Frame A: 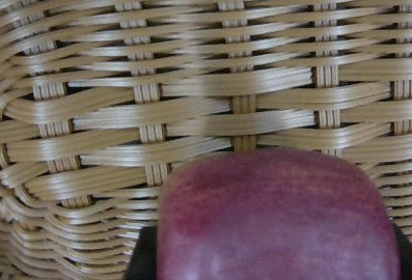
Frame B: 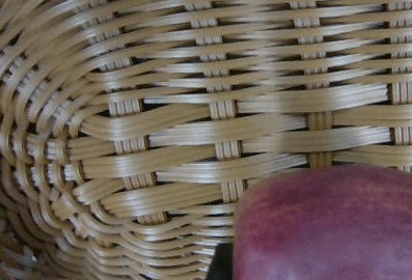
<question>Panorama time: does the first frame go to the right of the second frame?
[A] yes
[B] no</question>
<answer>[A] yes</answer>
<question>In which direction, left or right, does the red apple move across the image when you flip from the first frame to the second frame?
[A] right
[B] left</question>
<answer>[A] right</answer>
